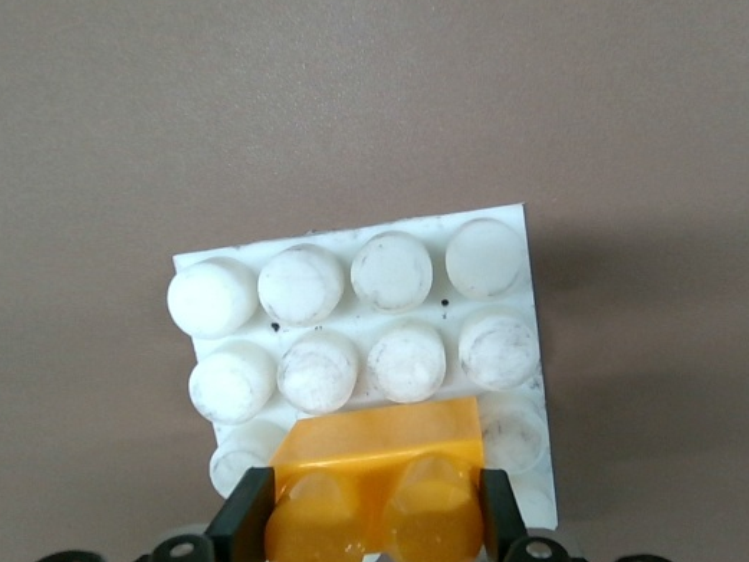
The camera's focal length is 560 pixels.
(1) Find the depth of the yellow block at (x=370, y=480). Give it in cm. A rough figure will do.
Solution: 16cm from the camera.
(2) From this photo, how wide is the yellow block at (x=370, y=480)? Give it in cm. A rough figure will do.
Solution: Around 5cm across.
